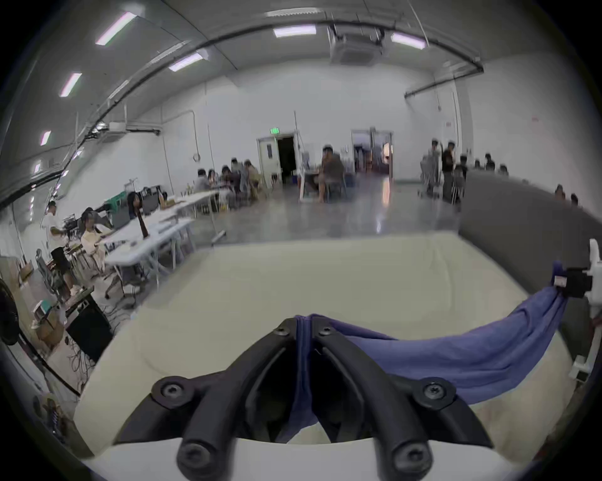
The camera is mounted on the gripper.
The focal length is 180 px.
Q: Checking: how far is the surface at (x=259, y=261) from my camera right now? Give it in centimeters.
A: 98.6 cm
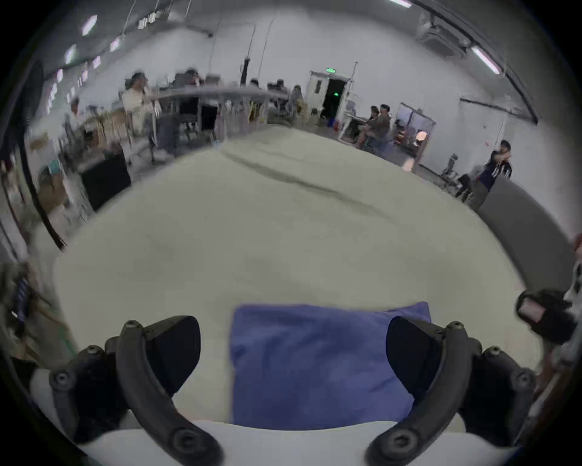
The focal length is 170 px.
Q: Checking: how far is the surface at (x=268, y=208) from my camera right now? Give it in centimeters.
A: 34.5 cm
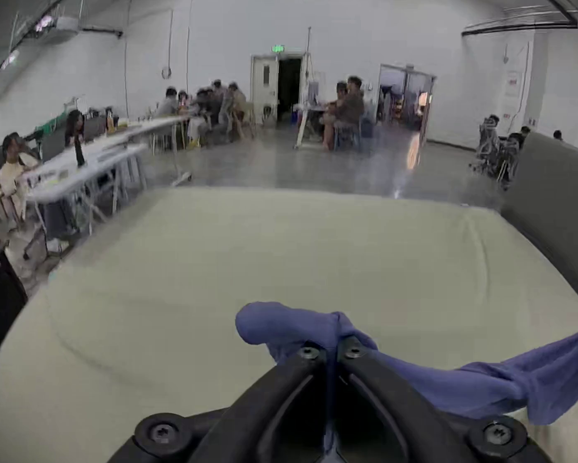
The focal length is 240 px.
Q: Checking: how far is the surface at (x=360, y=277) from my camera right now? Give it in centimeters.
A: 60.1 cm
